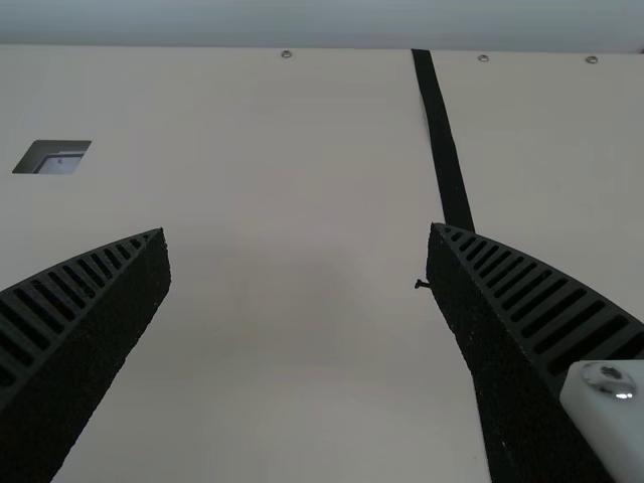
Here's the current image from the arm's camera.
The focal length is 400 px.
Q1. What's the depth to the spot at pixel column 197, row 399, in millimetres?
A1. That's 257 millimetres.

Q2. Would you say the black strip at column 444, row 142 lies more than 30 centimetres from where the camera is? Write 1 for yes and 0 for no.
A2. 1

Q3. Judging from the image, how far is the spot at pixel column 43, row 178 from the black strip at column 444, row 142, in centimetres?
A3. Around 40.2 centimetres.

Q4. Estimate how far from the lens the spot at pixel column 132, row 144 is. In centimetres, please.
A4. It's 41.3 centimetres away.

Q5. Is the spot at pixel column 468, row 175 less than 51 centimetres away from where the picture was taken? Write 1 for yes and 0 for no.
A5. 1

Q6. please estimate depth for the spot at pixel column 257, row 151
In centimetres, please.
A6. I'd estimate 40.3 centimetres.

